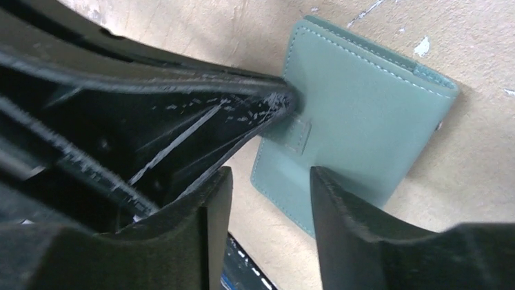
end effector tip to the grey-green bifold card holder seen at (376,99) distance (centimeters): 6.1
